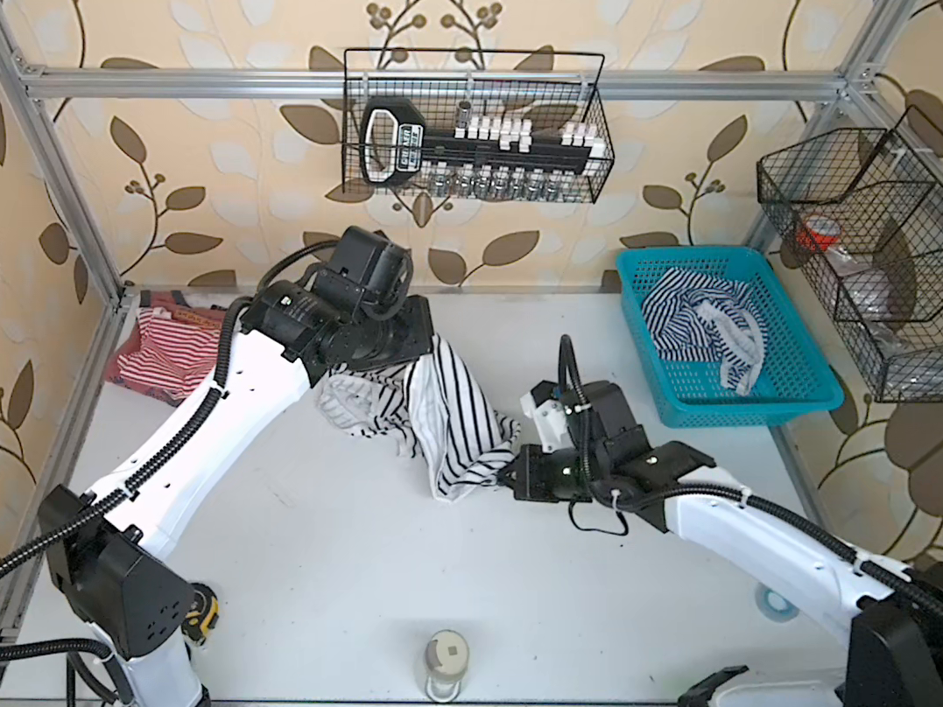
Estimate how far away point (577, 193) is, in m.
0.906
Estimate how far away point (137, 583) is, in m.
0.428
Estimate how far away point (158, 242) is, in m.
1.185
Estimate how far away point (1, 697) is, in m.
0.797
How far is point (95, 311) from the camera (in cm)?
125.7
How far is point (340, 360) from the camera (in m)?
0.543
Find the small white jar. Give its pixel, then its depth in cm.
(447, 653), 72.2 cm
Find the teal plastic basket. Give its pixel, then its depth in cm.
(726, 340), 109.4 cm
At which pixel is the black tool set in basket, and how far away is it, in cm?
(468, 152), 85.1 cm
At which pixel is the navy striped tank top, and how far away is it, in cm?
(690, 317), 113.8 cm
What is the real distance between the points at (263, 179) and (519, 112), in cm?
42.6
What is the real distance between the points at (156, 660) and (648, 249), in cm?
100.8
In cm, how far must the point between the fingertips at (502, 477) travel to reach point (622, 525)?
18.5
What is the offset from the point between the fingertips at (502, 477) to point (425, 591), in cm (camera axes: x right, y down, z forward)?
-9.9, 16.5, 3.6
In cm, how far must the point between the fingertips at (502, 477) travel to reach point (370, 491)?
21.2
